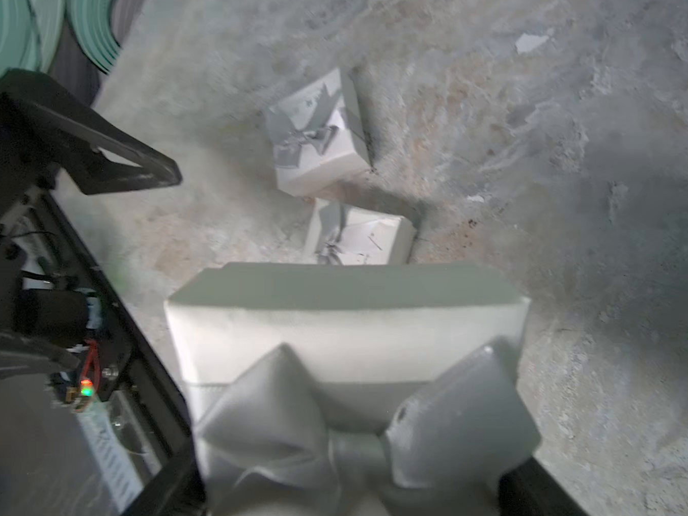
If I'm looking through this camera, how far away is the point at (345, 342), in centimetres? 6.8 cm
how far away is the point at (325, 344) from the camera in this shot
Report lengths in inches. 2.7 in
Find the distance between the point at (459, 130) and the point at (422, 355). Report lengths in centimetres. 23.0 cm
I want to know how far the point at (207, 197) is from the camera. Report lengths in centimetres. 37.3 cm
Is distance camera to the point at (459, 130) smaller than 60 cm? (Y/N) Y
